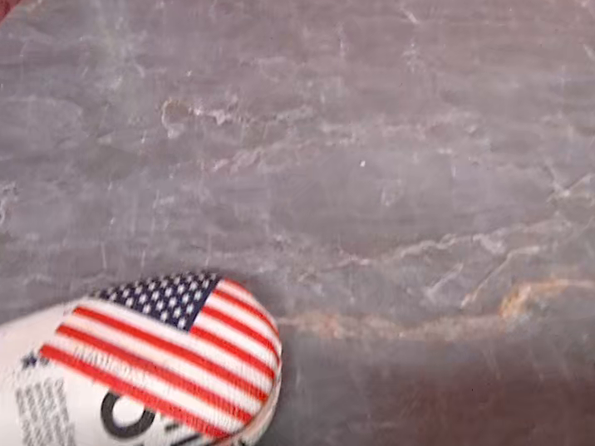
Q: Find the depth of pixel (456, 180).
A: ~26 centimetres
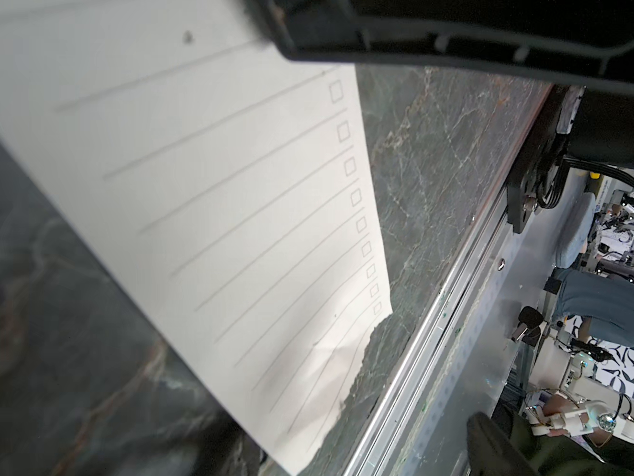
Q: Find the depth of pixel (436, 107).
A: ~12 centimetres
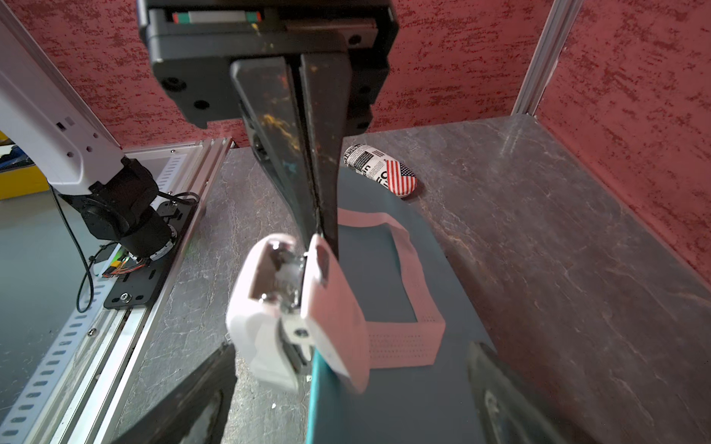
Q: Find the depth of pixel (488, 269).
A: ~36 centimetres
